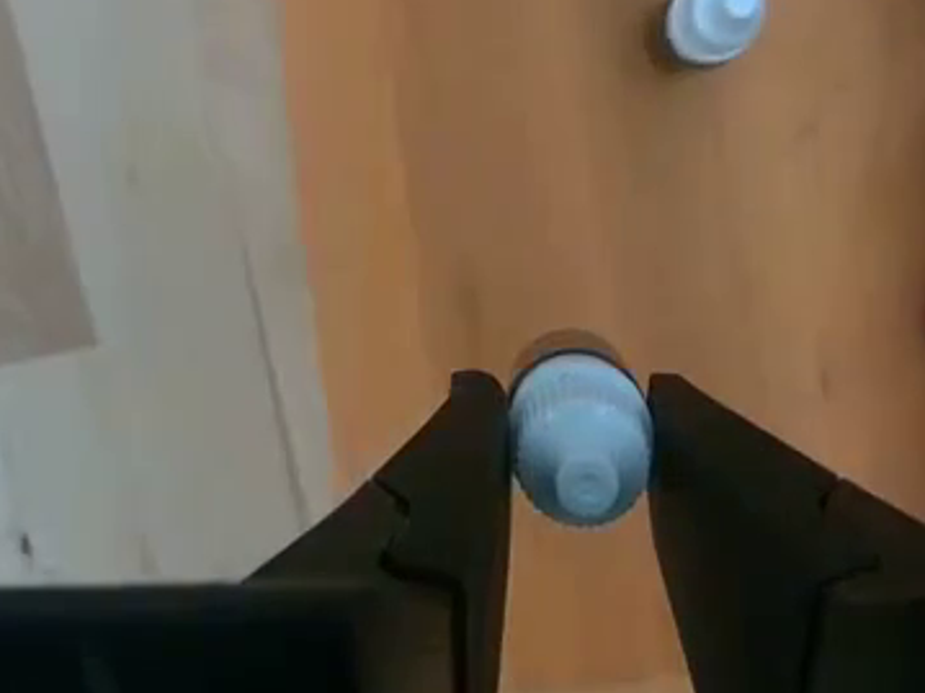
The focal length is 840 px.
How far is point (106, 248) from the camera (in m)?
0.208
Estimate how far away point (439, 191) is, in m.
0.204
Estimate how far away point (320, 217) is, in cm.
20.6
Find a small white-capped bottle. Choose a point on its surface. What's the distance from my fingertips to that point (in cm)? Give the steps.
Where the fingertips would meet: at (576, 403), depth ~ 10.9 cm
Small white-capped bottle: at (712, 19), depth ~ 16.2 cm
Ahead = object depth - fingertip depth = 16.2 - 10.9 = 5.3 cm
Right of the fingertips ~ 3.1 cm
Down from the fingertips ~ -6.5 cm
Straight-line distance = sqrt(ahead**2 + right**2 + down**2) = sqrt(5.3**2 + 3.1**2 + (-6.5)**2) = 8.9 cm
